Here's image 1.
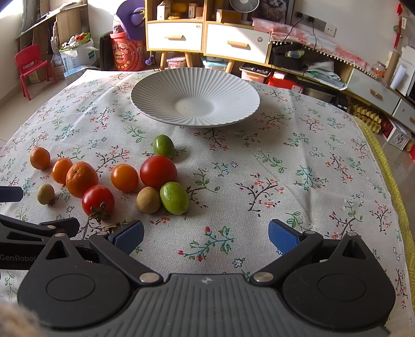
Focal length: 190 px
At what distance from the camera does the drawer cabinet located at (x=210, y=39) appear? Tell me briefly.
Its depth is about 0.916 meters.

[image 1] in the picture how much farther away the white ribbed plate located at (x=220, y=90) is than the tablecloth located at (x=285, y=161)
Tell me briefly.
by 0.086 meters

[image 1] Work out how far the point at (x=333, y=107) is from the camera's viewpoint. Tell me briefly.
I'd estimate 0.374 meters.

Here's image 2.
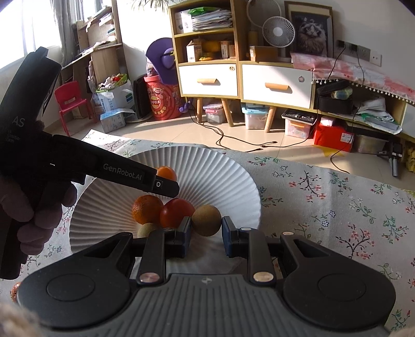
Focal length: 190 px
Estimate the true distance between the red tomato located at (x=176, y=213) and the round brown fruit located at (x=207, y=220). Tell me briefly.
0.054 meters

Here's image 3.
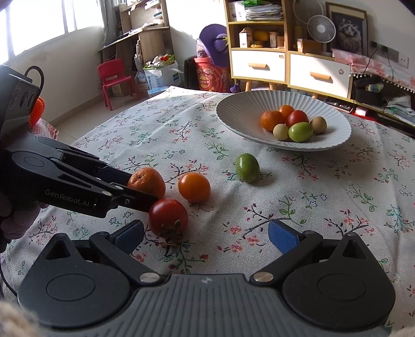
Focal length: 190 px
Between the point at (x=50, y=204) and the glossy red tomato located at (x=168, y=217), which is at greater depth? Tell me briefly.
The glossy red tomato located at (x=168, y=217) is more distant.

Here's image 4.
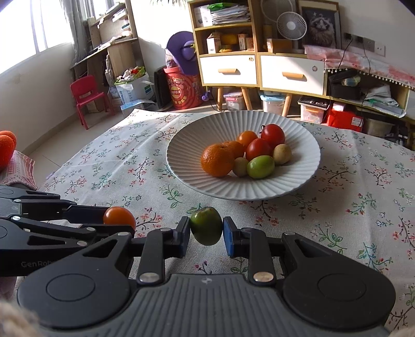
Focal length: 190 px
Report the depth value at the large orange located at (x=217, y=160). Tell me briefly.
About 0.225 meters.

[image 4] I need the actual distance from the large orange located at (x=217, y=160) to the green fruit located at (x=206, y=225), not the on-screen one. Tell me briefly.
~0.109 meters

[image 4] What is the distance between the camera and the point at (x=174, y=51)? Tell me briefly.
About 1.100 meters from the camera.

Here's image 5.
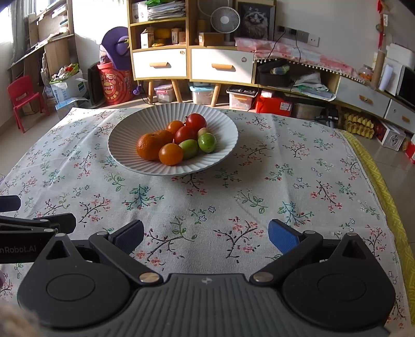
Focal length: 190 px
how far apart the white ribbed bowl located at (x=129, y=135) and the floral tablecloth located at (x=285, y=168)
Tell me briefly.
Straight line: 0.262 meters.

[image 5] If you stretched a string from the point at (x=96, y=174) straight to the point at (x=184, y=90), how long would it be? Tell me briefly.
It's about 1.104 meters.

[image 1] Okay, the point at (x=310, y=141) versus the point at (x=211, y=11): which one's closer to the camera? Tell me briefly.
The point at (x=310, y=141) is closer to the camera.

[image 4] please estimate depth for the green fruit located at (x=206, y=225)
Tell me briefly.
That's 0.130 meters.

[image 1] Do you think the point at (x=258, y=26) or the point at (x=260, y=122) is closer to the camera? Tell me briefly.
The point at (x=260, y=122) is in front.

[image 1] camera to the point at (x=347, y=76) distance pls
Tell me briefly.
Its depth is about 0.825 meters.

